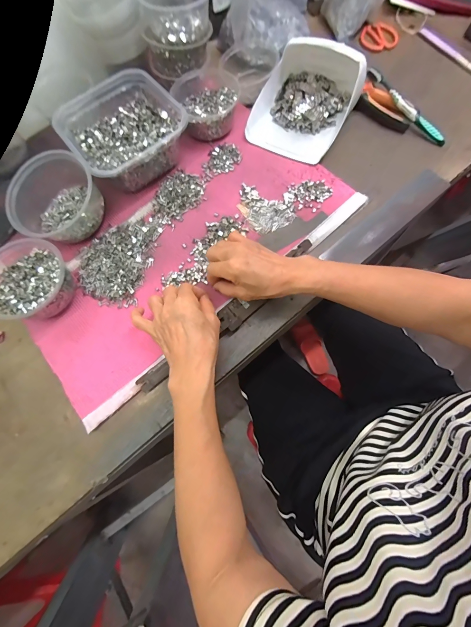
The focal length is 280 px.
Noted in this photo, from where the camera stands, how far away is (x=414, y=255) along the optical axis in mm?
1010

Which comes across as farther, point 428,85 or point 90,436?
point 428,85

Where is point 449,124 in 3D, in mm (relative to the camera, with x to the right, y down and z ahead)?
(368, -326, 478)

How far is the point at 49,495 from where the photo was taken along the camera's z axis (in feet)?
1.152

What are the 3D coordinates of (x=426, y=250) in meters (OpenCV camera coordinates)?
(0.662, -0.218, 0.961)

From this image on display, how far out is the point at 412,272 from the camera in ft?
1.085

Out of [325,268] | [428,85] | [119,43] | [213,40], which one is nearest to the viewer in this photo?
[325,268]

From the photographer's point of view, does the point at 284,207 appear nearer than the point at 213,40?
Yes

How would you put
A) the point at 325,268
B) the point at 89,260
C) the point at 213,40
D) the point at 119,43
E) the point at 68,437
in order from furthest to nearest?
1. the point at 213,40
2. the point at 119,43
3. the point at 89,260
4. the point at 68,437
5. the point at 325,268

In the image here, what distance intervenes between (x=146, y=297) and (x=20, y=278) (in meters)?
0.179

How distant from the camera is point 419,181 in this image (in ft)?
1.462

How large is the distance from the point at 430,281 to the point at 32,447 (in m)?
0.543

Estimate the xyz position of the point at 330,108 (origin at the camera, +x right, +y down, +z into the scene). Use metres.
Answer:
(0.165, -0.355, 0.481)

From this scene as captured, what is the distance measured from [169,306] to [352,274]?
0.222 meters

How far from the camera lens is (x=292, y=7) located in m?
0.533

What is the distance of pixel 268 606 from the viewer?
20.8 cm

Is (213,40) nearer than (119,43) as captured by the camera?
No

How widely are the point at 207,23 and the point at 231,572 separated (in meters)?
0.730

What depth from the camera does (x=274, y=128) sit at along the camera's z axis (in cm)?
49.5

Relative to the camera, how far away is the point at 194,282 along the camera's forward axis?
0.413 metres

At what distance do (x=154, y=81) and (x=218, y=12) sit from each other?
0.925ft

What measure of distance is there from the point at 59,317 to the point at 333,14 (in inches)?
30.43

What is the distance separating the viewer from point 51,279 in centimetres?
37.8
